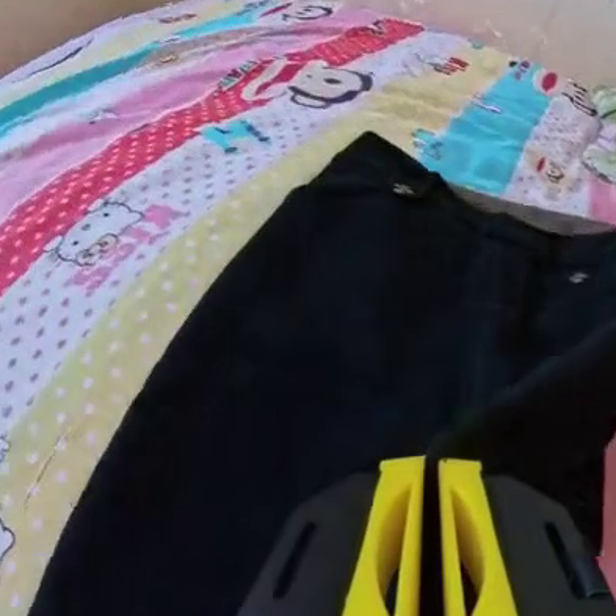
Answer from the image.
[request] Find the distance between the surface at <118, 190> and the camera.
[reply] 0.449 m
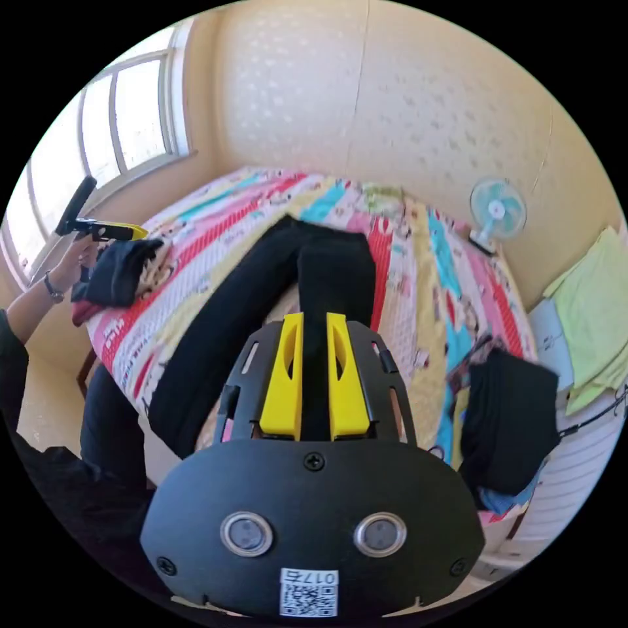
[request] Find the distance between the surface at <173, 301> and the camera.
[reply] 0.464 m
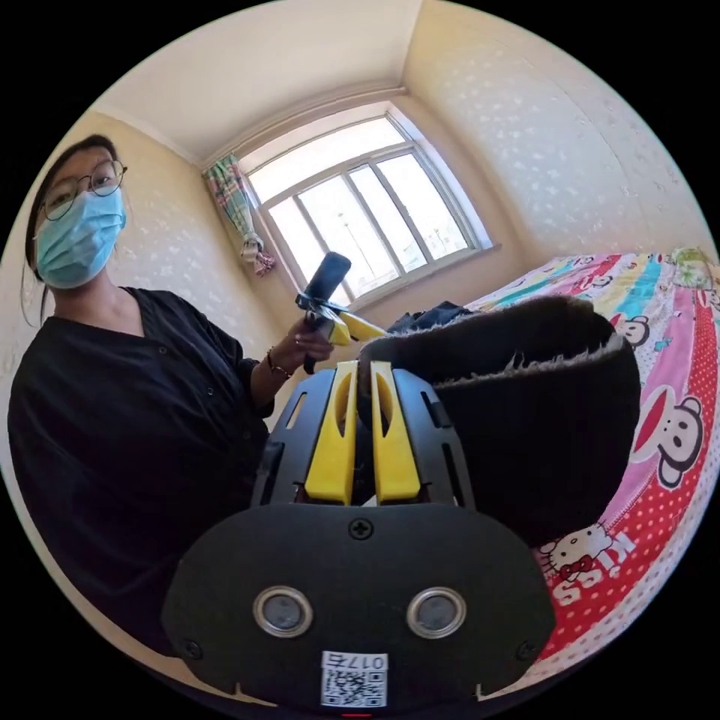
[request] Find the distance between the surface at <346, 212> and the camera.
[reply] 1.618 m
